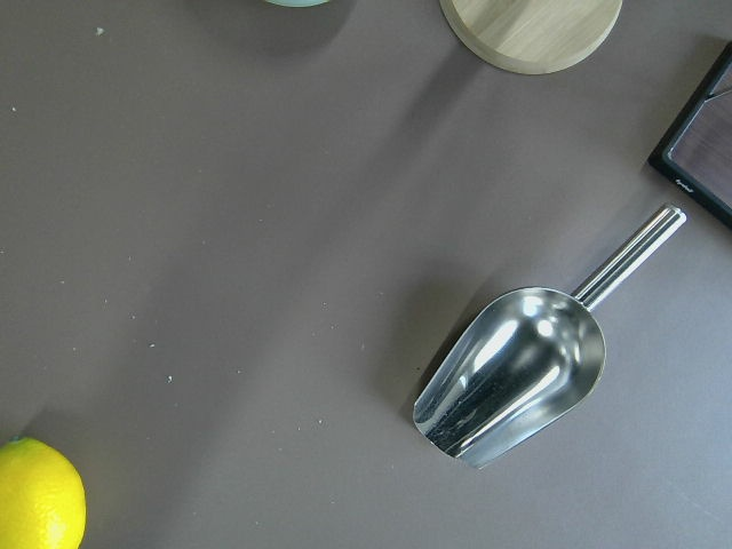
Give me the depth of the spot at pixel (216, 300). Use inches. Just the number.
15.3

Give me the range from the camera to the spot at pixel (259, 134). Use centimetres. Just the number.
39.2

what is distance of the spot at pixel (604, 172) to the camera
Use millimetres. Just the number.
418

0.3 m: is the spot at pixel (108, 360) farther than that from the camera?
Yes.

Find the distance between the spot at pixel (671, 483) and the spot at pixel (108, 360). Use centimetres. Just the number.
44.4

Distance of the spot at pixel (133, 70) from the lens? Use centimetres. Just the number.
38.4

